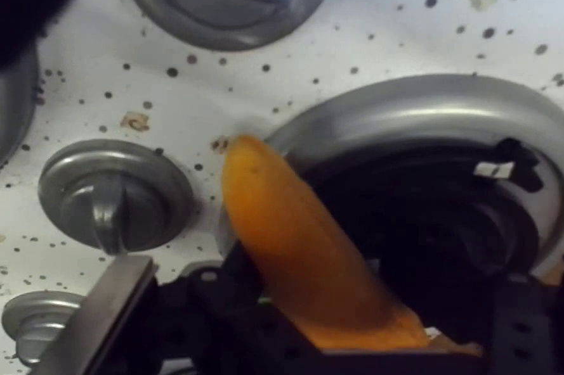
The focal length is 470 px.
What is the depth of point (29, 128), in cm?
15.4
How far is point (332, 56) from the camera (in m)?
0.14
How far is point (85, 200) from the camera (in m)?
0.17
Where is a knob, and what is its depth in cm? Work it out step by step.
Location: (117, 201)
Edges: (45, 166), (185, 225)
Span in pixels = √((185 − 45)² + (225 − 166)²) = 152 px
True span ≈ 5.4 cm
Depth = focal length × true span / span in pixels = 470 × 5.4 / 152 = 16.7 cm
